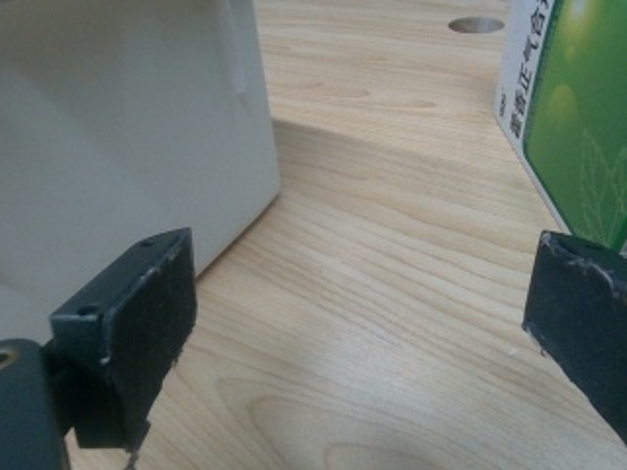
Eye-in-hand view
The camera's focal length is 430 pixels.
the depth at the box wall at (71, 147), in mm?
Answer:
~118 mm
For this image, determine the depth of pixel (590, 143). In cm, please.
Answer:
~15.7 cm
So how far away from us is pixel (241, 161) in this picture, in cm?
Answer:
~18.4 cm
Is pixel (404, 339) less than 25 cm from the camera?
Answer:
yes
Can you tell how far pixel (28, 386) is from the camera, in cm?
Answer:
~5.5 cm
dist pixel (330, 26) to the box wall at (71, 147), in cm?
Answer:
~37.6 cm
